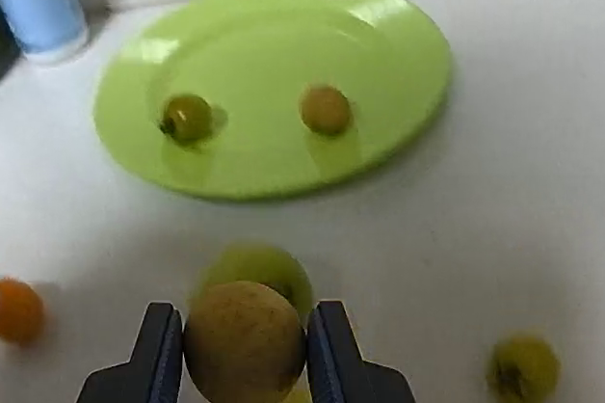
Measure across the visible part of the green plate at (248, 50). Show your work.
Real size: about 21.8 cm
Edge pixels: (100, 137), (444, 39)
Size in the image = sqrt((444 - 100)^2 + (137 - 39)^2) = 358 px
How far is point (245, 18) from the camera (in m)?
0.429
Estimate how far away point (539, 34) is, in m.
0.372
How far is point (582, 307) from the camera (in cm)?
22.4
